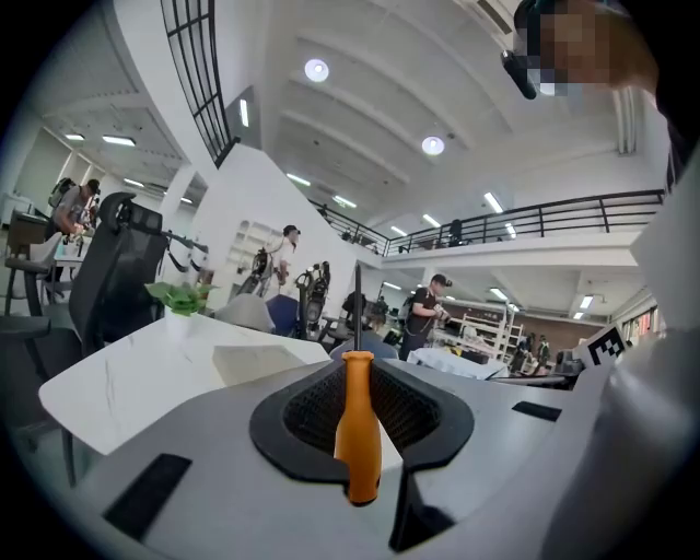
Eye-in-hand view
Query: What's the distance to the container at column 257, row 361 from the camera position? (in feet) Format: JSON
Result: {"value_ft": 1.3}
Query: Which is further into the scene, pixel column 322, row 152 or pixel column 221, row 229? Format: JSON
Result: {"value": "pixel column 322, row 152"}
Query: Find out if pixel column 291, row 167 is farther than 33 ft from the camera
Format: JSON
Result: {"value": false}
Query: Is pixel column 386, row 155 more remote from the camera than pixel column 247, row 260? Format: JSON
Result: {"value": true}
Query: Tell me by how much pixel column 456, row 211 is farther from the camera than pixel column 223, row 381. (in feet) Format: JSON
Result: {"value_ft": 16.4}
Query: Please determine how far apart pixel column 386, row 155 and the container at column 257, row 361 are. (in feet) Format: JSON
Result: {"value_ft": 21.1}
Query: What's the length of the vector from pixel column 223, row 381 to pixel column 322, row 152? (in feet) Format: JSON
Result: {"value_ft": 22.1}
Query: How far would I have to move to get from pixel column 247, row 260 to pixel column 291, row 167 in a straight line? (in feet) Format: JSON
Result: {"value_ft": 16.9}
